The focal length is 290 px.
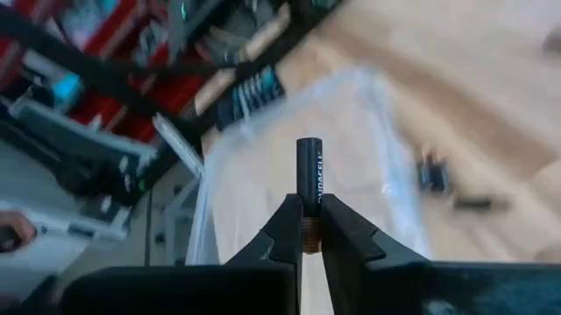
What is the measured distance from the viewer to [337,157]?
382 mm

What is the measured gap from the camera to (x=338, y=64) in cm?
46.8

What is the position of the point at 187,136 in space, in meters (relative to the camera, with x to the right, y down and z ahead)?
(-0.215, -0.047, 0.621)

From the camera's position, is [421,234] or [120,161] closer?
[421,234]

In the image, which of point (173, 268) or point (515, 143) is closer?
point (173, 268)

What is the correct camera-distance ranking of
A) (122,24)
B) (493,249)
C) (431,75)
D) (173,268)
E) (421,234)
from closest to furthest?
1. (173,268)
2. (493,249)
3. (421,234)
4. (431,75)
5. (122,24)

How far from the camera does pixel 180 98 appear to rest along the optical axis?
2.007 meters

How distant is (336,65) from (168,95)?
181.9cm

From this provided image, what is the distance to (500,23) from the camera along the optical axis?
32.2cm

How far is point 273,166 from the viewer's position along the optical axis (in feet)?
1.492

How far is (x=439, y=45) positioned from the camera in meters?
0.360

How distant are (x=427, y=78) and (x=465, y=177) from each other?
140mm

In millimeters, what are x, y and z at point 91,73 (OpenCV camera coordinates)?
(-332, -146, 483)

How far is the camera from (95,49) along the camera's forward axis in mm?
1861

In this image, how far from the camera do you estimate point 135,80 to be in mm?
529

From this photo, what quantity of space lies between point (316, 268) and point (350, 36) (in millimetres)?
376

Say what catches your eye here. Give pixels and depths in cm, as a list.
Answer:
- dark battery (308,171): 10.0 cm

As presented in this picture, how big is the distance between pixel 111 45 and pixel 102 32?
8.4 cm
